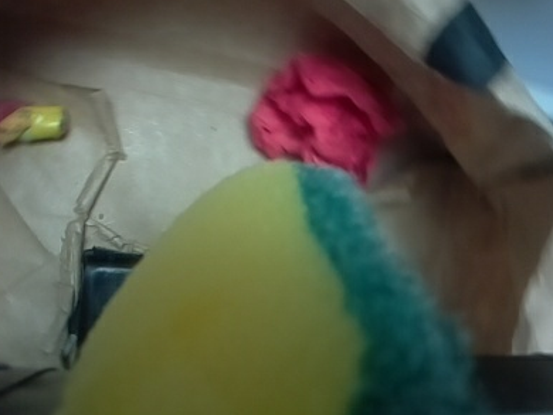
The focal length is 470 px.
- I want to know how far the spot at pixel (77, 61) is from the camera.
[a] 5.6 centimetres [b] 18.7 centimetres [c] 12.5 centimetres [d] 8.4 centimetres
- [b] 18.7 centimetres
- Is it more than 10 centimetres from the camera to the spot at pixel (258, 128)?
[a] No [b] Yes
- [b] Yes
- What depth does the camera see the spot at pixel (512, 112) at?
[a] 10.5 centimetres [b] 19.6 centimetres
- [a] 10.5 centimetres
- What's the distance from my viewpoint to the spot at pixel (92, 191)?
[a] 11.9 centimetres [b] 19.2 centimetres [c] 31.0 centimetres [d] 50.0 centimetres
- [b] 19.2 centimetres
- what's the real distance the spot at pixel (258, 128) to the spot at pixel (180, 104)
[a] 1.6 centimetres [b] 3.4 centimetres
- [b] 3.4 centimetres
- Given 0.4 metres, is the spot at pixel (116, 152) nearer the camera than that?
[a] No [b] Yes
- [b] Yes
